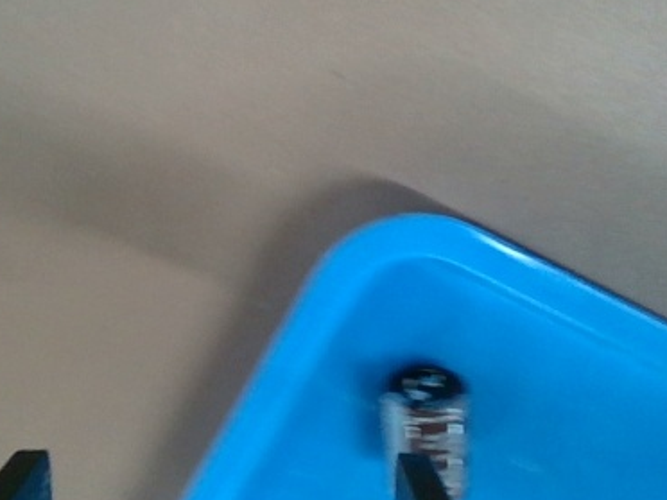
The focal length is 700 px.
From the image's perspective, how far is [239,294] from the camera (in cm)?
26.1

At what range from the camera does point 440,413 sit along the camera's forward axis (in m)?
0.245

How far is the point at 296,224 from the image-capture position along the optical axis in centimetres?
25.1

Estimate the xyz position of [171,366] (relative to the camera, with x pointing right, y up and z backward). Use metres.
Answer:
(-0.065, -0.046, -0.273)

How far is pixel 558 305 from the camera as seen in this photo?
0.231 meters

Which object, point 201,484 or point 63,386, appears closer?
point 201,484

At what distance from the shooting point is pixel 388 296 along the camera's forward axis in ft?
0.849

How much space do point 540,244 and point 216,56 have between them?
0.430 ft

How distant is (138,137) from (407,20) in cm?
9.9

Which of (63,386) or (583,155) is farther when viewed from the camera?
(63,386)

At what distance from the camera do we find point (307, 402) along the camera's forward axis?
0.904 ft

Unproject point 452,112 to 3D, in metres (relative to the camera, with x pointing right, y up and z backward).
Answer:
(0.039, 0.046, -0.236)

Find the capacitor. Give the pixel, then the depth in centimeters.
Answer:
(427, 418), 24.4 centimeters

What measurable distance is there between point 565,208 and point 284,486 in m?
0.158

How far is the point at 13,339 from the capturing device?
0.877 ft

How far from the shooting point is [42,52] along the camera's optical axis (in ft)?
0.742

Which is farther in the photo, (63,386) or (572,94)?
(63,386)

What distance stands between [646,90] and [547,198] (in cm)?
4.6
